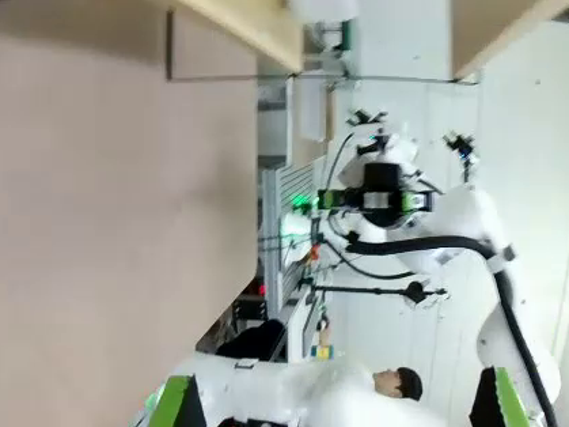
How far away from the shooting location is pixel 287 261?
6.669ft

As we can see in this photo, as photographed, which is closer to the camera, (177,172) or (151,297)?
(151,297)

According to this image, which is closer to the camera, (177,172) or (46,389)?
(46,389)

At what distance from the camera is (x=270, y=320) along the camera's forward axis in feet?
6.829

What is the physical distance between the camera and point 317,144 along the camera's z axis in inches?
78.92

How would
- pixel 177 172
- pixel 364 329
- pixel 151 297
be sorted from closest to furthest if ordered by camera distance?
pixel 151 297, pixel 177 172, pixel 364 329

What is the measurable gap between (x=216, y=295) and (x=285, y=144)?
45.10 inches

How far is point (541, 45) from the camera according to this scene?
2.977m

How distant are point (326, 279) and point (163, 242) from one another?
2437 mm

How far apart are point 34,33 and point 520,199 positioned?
11.283ft

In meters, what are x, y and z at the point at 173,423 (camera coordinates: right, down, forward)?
(-0.028, 0.051, 0.111)

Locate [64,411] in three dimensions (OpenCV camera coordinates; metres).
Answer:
(-0.192, 0.169, 0.373)

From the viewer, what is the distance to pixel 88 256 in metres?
0.419

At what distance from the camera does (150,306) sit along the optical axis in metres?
0.543

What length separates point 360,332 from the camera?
12.196 ft

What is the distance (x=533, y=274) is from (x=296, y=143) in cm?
236.8

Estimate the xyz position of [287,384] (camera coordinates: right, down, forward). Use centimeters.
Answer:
(0.4, 30.0, 83.2)

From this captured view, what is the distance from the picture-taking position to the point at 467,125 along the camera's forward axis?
10.478ft

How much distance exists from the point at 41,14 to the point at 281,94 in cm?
152.7

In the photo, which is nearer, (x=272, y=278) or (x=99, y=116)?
(x=99, y=116)

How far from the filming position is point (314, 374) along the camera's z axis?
2.776 feet

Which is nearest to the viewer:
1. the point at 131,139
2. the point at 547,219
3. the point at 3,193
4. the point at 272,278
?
the point at 3,193

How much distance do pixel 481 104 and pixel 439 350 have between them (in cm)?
186.6
